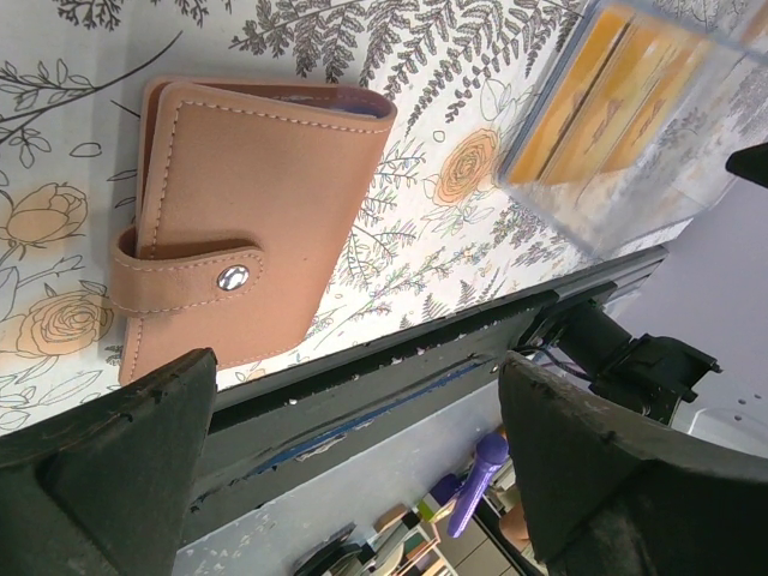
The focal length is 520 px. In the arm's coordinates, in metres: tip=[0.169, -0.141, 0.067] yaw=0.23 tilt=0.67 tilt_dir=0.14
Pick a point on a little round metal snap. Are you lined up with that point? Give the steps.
Little round metal snap: pixel (232, 279)
Spot straight below the gripper: (273, 270)
Gap right in the picture ≈ -0.014 m
Gap up in the picture ≈ 0.009 m
Picture right, in the arm's axes = (cos(yaw), sin(yaw)) = (cos(0.23), sin(0.23)) = (0.974, 0.228)
Picture up, in the arm's axes = (-sin(yaw), cos(yaw)) = (-0.228, 0.974)
Move = gap right × picture right + gap up × picture up = -0.014 × (0.974, 0.228) + 0.009 × (-0.228, 0.974) = (-0.016, 0.006) m
Target = tip + move = (0.169, -0.141) + (-0.016, 0.006) = (0.153, -0.135) m
Distance to move = √((-0.016)² + 0.006²) = 0.017 m
Lined up (within 0.02 m)? 0.017 < 0.02, so yes
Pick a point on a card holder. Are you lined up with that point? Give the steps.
Card holder: pixel (261, 150)
Spot straight below the gripper: (273, 270)
Gap right in the picture ≈ 0.004 m
Gap up in the picture ≈ 0.046 m
Picture right, in the arm's axes = (cos(yaw), sin(yaw)) = (cos(0.23), sin(0.23)) = (0.974, 0.228)
Picture up, in the arm's axes = (-sin(yaw), cos(yaw)) = (-0.228, 0.974)
Move = gap right × picture right + gap up × picture up = 0.004 × (0.974, 0.228) + 0.046 × (-0.228, 0.974) = (-0.007, 0.046) m
Target = tip + move = (0.169, -0.141) + (-0.007, 0.046) = (0.162, -0.095) m
Distance to move = √((-0.007)² + 0.046²) = 0.047 m
Lined up (within 0.02 m)? 0.047 ≥ 0.02, so no
